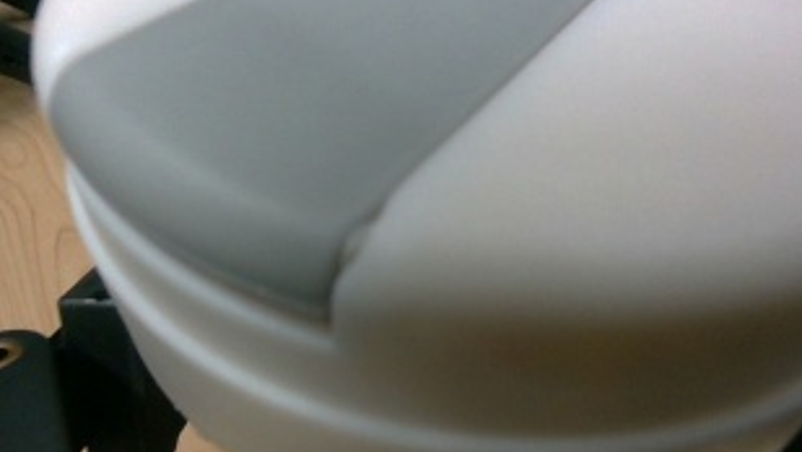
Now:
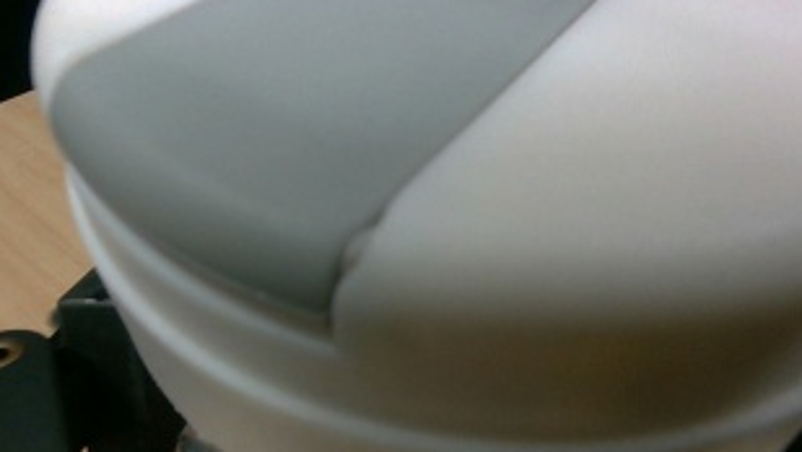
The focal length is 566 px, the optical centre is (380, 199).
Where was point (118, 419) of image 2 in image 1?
on the gripper
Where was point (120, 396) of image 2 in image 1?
on the gripper
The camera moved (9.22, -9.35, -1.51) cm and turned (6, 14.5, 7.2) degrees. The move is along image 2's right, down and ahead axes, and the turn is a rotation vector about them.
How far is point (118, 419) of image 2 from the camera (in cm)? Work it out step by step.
Match in image 1: it moves with the camera, so can't triangulate
Depth by eye ≈ 7.6 cm
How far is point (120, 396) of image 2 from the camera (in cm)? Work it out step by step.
Match in image 1: it moves with the camera, so can't triangulate
Depth by eye ≈ 7.5 cm
